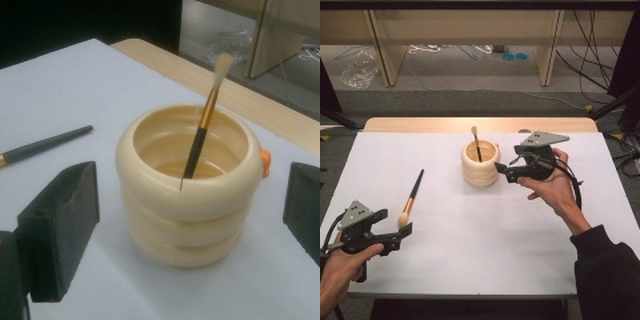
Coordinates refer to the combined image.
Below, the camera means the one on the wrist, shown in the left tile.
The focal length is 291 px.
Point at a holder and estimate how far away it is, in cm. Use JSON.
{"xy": [186, 200], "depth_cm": 17.2}
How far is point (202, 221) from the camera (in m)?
0.19
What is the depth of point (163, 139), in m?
0.24
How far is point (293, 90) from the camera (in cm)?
169.9
